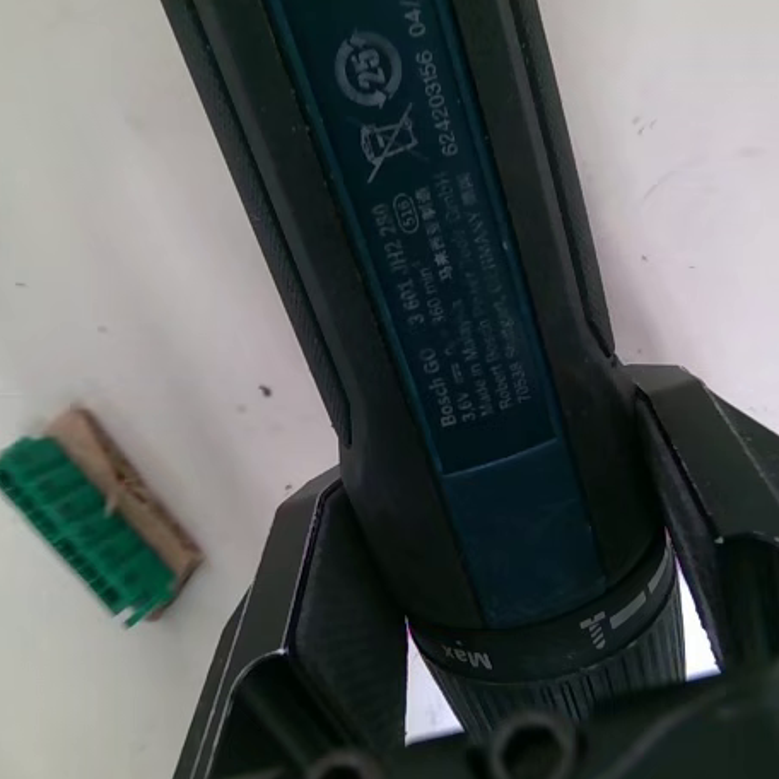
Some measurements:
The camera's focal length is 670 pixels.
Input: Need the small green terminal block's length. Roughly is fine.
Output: In real life, the small green terminal block is about 4 cm long.
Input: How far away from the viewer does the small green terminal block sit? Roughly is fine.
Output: The scene depth at the small green terminal block is 13 cm.
